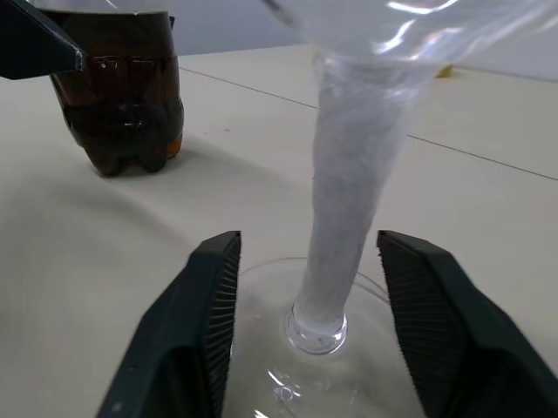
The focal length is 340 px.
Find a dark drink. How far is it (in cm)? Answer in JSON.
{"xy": [120, 104], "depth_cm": 19.4}
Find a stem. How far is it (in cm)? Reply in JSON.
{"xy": [364, 99], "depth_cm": 6.3}
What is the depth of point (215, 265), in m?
0.073
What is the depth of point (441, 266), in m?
0.071
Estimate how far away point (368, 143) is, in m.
0.066
